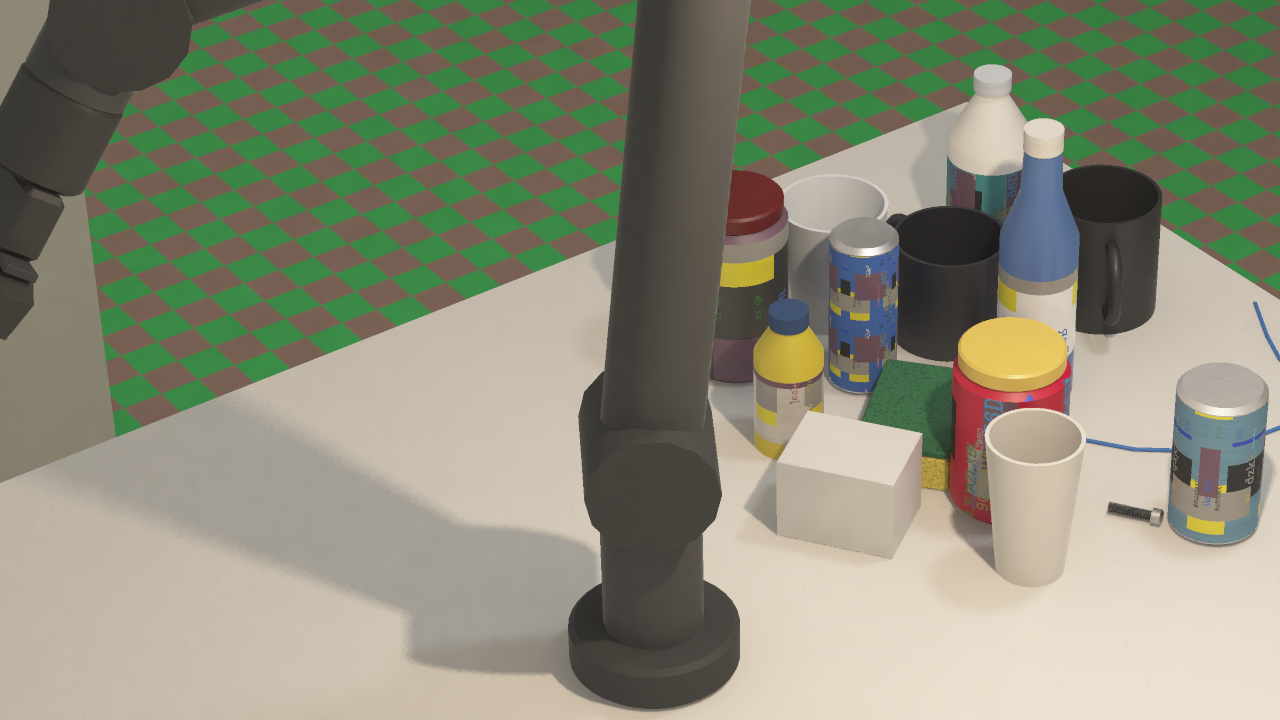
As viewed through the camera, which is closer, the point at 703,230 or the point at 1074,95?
the point at 703,230

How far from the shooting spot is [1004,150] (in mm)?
2923

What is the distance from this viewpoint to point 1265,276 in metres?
4.23

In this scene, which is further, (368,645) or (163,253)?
(163,253)

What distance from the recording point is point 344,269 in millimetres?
4295

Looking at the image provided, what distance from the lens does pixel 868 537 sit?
2698mm

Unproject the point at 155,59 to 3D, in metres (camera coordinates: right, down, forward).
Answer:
(-0.306, -0.190, 2.346)

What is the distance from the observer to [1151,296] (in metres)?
2.94

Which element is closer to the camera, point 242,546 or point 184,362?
point 242,546

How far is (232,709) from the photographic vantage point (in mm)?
2578

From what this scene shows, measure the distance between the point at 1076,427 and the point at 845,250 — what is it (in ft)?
0.86

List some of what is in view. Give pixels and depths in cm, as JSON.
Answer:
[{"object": "bolt", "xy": [1137, 512], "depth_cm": 272.7}, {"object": "can", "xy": [862, 302], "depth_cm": 282.3}]

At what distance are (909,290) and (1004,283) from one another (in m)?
0.10

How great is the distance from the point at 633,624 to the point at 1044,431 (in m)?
0.34

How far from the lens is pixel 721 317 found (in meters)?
2.85

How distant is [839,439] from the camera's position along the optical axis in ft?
8.89

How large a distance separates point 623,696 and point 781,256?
43.7 centimetres

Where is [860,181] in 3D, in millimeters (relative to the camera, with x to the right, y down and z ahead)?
(174, -141, 2939)
